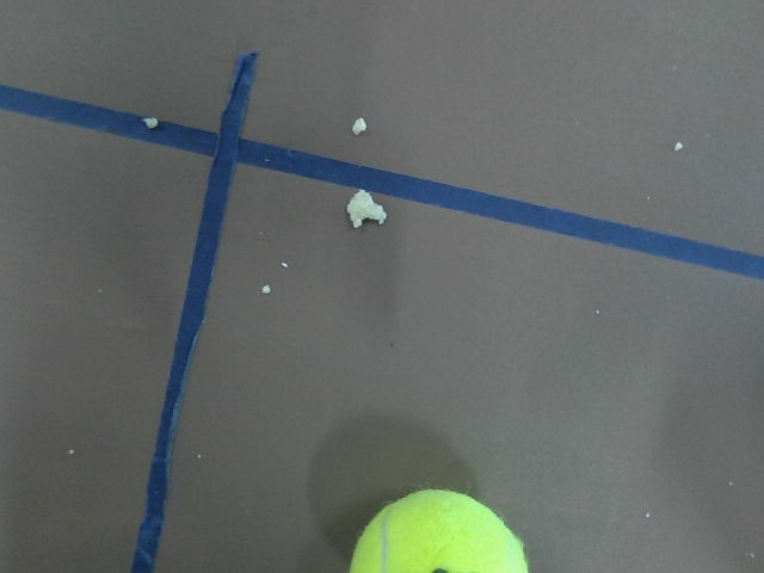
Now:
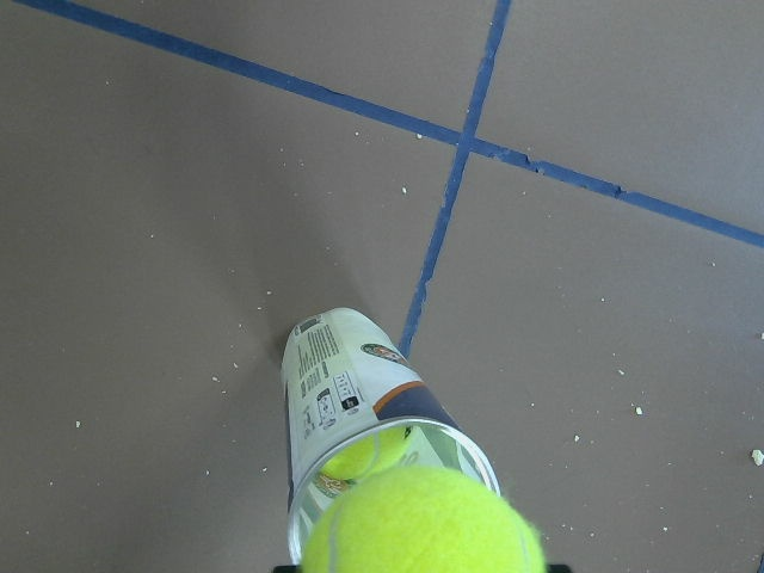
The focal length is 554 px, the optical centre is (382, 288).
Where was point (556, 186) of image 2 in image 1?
out of view
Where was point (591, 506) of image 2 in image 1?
out of view
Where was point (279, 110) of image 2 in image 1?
out of view
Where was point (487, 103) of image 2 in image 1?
out of view
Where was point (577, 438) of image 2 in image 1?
out of view
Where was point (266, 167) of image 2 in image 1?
out of view
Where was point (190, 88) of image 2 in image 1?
[708, 309]
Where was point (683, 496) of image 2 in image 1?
out of view
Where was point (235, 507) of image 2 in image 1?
out of view
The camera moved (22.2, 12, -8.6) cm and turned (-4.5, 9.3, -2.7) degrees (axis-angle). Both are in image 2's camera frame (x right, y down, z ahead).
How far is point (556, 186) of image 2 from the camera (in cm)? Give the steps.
Match in image 1: out of view, so can't triangulate
Depth ≈ 40.4 cm
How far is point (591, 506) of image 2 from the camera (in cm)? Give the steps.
Match in image 1: out of view, so can't triangulate
Depth ≈ 46.2 cm
